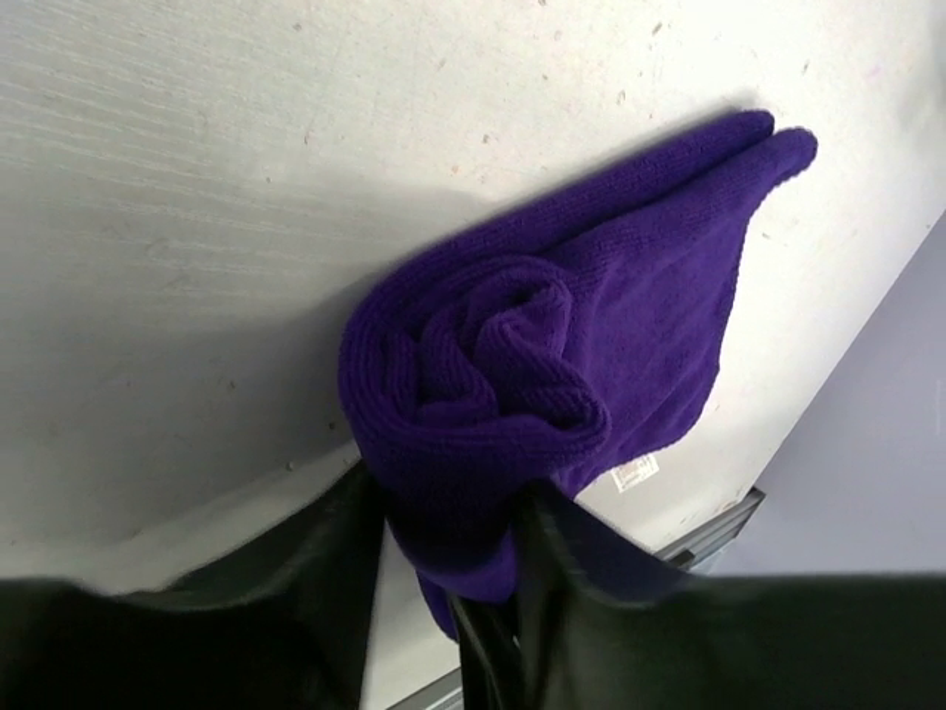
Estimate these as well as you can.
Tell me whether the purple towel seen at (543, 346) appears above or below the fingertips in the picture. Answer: above
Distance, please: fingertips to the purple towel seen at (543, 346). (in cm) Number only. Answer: 3.8
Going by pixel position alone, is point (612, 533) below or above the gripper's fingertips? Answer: below
